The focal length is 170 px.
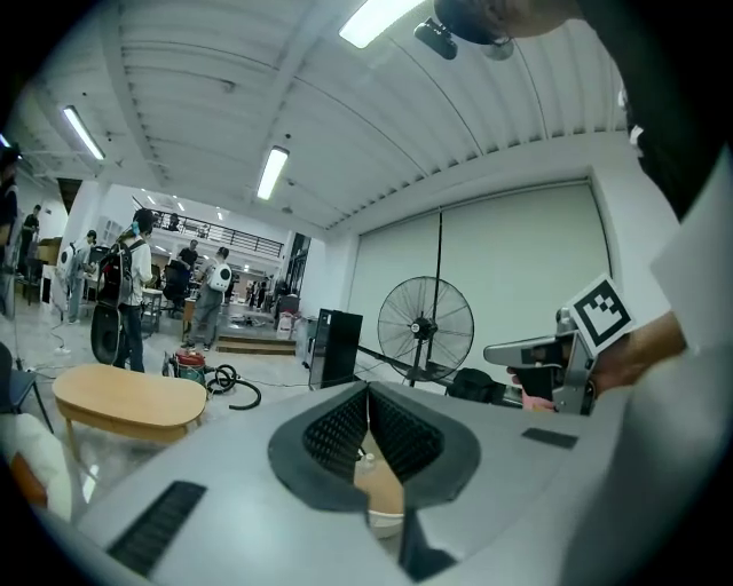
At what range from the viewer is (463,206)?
6.070 feet

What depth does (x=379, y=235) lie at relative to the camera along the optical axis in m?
3.015

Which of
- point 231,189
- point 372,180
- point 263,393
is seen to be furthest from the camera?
point 231,189

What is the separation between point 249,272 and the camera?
17.839 ft

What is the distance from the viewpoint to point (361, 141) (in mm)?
1552

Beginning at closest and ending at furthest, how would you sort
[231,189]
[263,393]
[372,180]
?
[263,393] < [372,180] < [231,189]

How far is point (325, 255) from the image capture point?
13.367ft

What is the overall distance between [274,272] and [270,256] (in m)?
0.623

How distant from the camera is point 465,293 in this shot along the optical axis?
67.75 inches

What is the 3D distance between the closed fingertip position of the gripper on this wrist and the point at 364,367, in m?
2.540

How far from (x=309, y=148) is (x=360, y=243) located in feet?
6.526

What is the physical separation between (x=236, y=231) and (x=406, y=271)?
20.227 feet

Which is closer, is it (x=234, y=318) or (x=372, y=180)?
(x=372, y=180)

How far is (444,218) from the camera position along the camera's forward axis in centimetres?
204.0

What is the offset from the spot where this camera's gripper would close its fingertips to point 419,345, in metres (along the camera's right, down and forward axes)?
(0.413, 0.345, 1.190)

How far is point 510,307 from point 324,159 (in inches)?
106.95

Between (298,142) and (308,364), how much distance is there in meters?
3.197

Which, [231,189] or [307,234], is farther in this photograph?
[307,234]

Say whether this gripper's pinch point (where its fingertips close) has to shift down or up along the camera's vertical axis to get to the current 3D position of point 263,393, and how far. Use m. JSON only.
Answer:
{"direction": "down", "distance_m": 1.076}

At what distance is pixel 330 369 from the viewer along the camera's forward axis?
181.4cm

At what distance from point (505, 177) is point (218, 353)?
14.817 ft

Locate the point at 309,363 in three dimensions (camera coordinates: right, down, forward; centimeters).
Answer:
(-93.8, 114.5, 268.7)

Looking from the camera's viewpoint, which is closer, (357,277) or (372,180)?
(372,180)

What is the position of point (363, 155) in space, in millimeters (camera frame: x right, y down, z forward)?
(-32, -1696, 1759)

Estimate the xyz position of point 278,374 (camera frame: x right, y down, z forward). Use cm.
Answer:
(-125.4, 115.4, 219.9)

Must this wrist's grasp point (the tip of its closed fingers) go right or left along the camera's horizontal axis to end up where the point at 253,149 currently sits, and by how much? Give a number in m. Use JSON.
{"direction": "left", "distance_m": 1.490}

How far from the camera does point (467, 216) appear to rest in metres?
1.794
